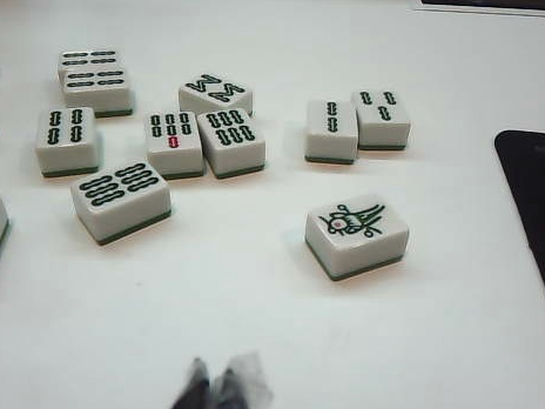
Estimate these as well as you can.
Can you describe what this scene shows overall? Several mahjong tiles lie face up, scattered across a plain pale surface. Most carry bamboo-style markings, and one near the front shows a bird design. Dark objects are partly visible at the right and top edges, and a blurry dark shape, likely the gripper's tip, pokes in at the bottom.
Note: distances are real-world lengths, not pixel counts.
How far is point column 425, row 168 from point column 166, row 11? Approx. 33.9 centimetres
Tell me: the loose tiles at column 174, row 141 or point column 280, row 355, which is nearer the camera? Point column 280, row 355
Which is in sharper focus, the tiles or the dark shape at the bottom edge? The tiles
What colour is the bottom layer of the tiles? The bottom layer of the tiles is green.
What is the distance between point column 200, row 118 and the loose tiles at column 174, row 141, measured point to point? Approx. 3.1 centimetres
